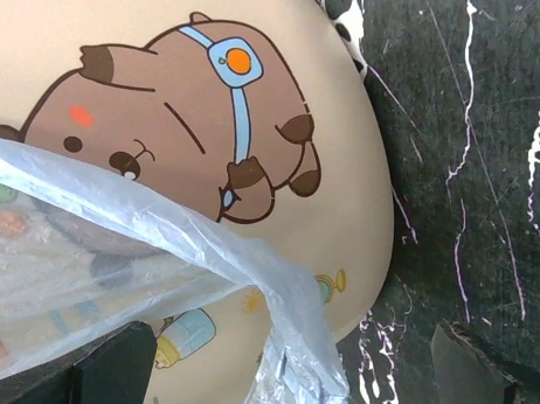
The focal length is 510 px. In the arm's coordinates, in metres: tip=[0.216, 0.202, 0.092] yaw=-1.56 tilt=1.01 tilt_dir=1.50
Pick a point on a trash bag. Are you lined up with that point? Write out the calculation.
Trash bag: at (0, 249)
Spot straight below the gripper: (481, 234)
Gap right in the picture ≈ -0.042 m
Gap up in the picture ≈ 0.031 m (measured parallel to the ground, though from here the point appears below the landing spot)
Picture right, in the arm's axes = (cos(yaw), sin(yaw)) = (cos(-1.56), sin(-1.56)) = (0.011, -1.000)
Picture up, in the arm's axes = (-sin(yaw), cos(yaw)) = (1.000, 0.011)
Move = gap right × picture right + gap up × picture up = -0.042 × (0.011, -1.000) + 0.031 × (1.000, 0.011) = (0.031, 0.042) m
New position = tip + move = (0.216, 0.202) + (0.031, 0.042) = (0.247, 0.244) m
Distance to move = √(0.031² + 0.042²) = 0.052 m
Lined up (within 0.02 m)? 0.052 ≥ 0.02, so no
